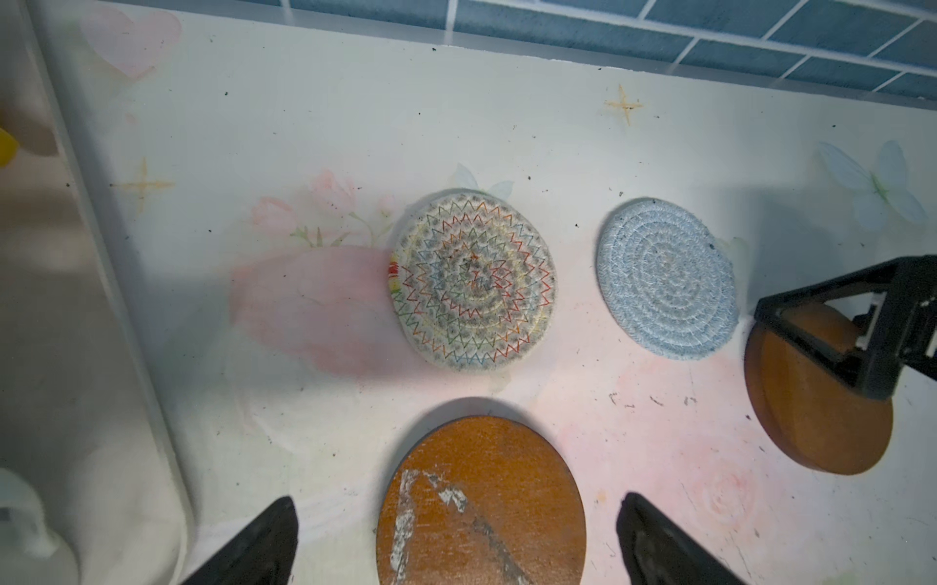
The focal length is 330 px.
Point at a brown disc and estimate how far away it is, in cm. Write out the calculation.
Location: (483, 516)
Edge pixels: (384, 500), (580, 500)
Span in the image = 580 - 384 = 196 px
Actual span ≈ 10.6 cm
Depth = focal length · actual span / span in the image = 330 · 10.6 / 196 = 17.8 cm
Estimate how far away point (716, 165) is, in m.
0.26
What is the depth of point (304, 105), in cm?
20.3
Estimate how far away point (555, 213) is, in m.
0.22
